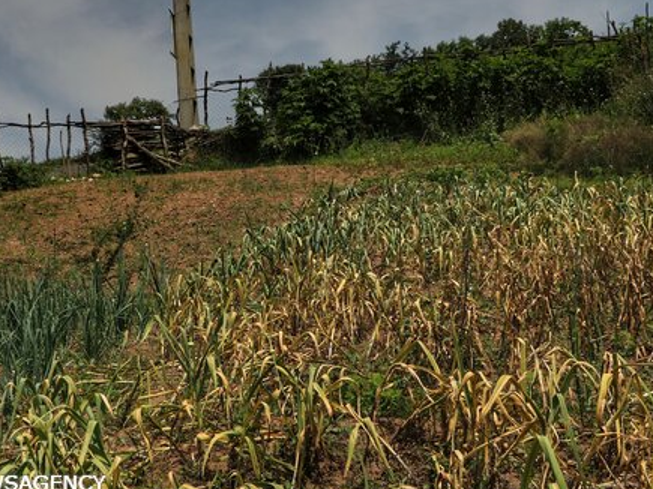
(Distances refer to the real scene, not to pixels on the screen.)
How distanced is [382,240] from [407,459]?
352 centimetres

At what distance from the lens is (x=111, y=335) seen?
195 inches

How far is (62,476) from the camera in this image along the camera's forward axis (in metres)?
2.33

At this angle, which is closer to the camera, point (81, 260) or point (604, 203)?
point (604, 203)

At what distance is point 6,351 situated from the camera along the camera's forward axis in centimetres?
410

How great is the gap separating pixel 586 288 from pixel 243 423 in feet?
8.24

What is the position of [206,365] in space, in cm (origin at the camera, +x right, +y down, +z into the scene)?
(-58, 58, 345)

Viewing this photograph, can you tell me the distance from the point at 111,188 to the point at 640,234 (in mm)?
10506

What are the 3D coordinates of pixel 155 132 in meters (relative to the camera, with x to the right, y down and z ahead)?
(-4.39, -2.87, 18.31)

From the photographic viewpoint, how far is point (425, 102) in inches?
692

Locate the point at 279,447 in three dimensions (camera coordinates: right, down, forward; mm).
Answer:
(-206, 896, 3176)

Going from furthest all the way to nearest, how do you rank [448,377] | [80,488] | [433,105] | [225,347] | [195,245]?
1. [433,105]
2. [195,245]
3. [225,347]
4. [448,377]
5. [80,488]

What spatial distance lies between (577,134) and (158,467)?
10269mm

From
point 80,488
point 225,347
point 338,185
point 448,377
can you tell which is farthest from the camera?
point 338,185

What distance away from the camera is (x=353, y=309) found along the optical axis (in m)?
4.82

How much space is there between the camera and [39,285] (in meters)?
4.87

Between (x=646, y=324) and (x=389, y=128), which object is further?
(x=389, y=128)

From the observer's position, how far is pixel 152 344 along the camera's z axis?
17.2 ft

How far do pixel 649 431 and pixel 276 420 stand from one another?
5.01 feet

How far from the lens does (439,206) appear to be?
25.3 feet

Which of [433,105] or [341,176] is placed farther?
[433,105]

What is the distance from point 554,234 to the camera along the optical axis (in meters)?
5.84

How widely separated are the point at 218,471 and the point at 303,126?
14187mm
